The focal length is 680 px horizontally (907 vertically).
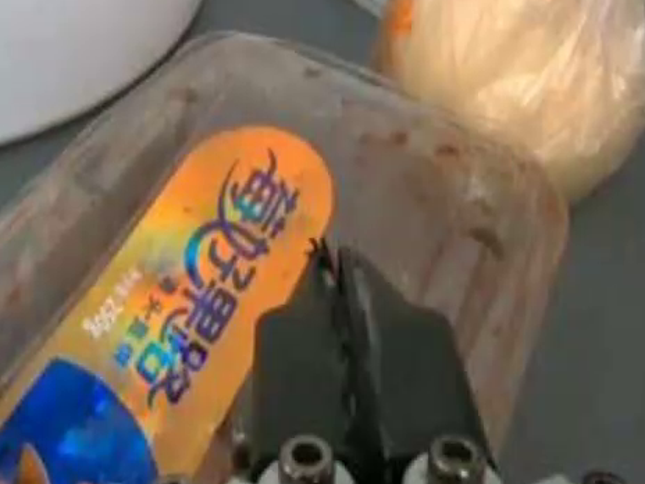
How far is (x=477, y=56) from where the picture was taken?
0.188 metres

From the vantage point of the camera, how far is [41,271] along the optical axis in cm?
17.7

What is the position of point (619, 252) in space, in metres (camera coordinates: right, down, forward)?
(0.086, 0.002, 0.201)

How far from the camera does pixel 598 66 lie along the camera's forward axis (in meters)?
0.186

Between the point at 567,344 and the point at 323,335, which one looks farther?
the point at 567,344

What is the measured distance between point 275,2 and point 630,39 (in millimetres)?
146

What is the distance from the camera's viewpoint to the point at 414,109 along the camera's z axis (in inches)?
7.72

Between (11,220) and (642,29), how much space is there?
0.593 ft

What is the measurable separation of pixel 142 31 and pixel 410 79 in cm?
10.0

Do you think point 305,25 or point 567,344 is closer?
point 567,344

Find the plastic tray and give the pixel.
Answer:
[70, 349]

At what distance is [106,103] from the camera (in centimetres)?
24.1

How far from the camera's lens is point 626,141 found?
7.76 inches

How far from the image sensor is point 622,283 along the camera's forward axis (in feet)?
0.636

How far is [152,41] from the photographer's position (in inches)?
9.76

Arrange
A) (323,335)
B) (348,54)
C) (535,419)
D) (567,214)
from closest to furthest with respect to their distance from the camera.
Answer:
(323,335)
(535,419)
(567,214)
(348,54)

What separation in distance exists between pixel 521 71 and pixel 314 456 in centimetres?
11.9

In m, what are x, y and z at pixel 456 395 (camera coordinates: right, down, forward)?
(0.021, 0.018, 0.108)
